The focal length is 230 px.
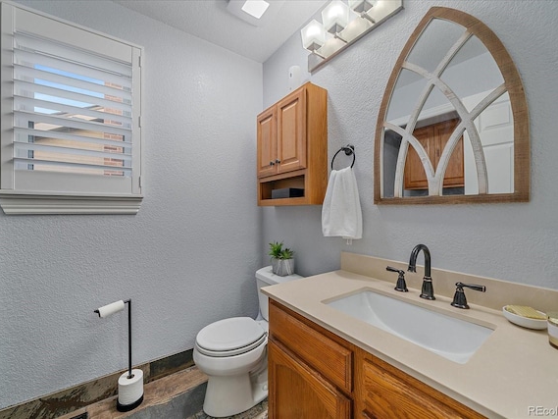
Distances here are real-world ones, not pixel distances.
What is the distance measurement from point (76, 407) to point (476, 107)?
2.49 meters

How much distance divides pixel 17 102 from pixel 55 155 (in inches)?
11.6

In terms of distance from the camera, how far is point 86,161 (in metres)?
1.38

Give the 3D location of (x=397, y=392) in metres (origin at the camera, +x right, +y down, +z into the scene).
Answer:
(0.29, 0.45, 0.58)

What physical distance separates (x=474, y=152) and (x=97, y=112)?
1938mm

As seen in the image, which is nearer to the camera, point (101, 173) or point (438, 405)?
point (438, 405)

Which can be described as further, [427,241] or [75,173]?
[75,173]

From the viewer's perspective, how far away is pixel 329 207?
1316 mm

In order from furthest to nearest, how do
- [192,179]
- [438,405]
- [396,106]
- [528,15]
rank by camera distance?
1. [192,179]
2. [396,106]
3. [528,15]
4. [438,405]

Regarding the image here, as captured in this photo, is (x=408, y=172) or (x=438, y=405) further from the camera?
(x=408, y=172)

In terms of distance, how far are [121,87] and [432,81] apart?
1.75 m

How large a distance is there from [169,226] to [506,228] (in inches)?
70.5

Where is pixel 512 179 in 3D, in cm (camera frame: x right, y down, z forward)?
(80, -10, 81)

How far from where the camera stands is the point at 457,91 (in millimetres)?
932

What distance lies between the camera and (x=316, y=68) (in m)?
1.55

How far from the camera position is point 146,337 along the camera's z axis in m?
1.57

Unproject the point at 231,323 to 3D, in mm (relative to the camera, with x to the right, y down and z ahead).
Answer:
(-308, 746, 1537)

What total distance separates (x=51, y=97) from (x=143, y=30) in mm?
733

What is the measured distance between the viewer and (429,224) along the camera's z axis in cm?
102

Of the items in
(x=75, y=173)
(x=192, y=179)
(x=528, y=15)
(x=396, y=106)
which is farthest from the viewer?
(x=192, y=179)

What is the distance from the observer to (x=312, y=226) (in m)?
1.61

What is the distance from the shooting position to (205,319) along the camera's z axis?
5.93 feet

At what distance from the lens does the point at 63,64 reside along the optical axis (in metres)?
1.34
